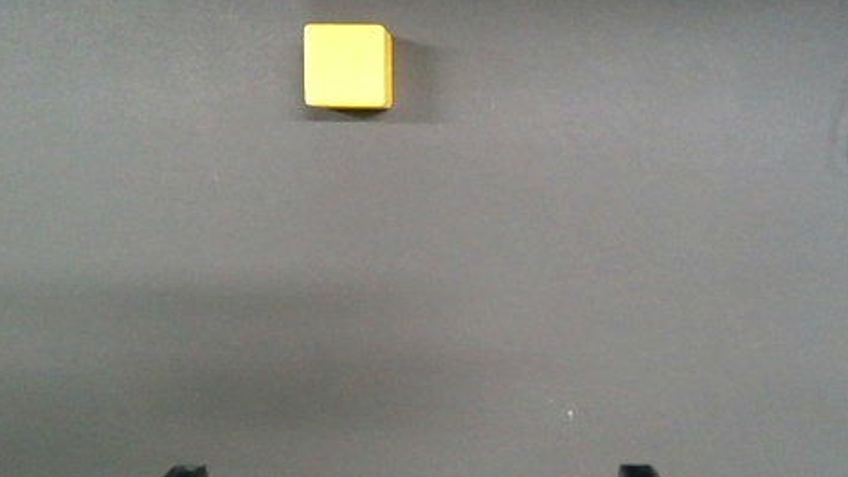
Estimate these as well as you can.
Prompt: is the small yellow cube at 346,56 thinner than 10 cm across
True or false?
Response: true

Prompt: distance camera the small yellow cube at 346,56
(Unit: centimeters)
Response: 42.9

